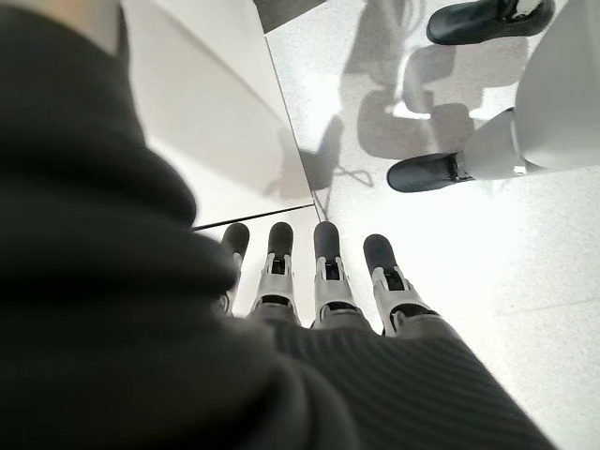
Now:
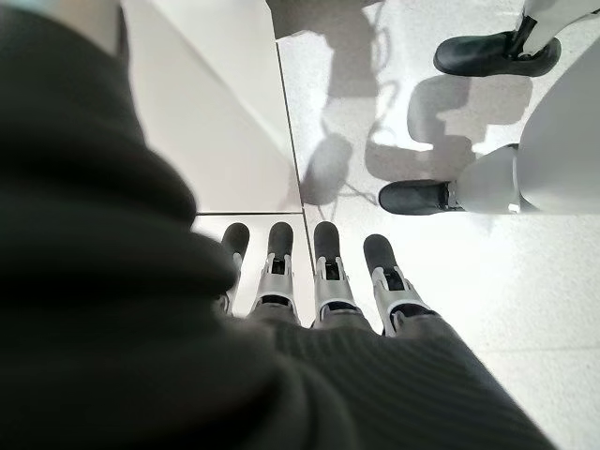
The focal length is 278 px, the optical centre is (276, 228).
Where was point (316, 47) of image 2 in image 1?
[305, 36]
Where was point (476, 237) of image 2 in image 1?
[489, 203]
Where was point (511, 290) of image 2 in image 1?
[529, 250]
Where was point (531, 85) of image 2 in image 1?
[527, 45]
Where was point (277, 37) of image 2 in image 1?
[265, 31]
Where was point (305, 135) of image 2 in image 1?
[305, 126]
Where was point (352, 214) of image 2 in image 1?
[362, 197]
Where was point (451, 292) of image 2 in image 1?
[470, 261]
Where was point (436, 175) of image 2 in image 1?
[442, 148]
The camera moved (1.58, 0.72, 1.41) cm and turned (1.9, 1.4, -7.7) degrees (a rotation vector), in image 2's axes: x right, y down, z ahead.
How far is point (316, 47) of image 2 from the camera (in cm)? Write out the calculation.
Same point in image 1: (305, 36)
Lens distortion: small
Corrected for the turn = (305, 36) rotated by (-1.9, -1.4, 7.7) degrees = (322, 55)
Shift in y = 55 - 47 = 8 px, too small to triangulate
Depth ≈ 60.9 cm
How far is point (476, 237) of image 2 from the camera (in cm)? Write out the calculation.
Same point in image 1: (489, 203)
Lens distortion: small
Corrected for the turn = (489, 203) rotated by (-1.9, -1.4, 7.7) degrees = (479, 240)
Shift in x = 479 - 476 = 3 px, too small to triangulate
Depth ≈ 50.7 cm
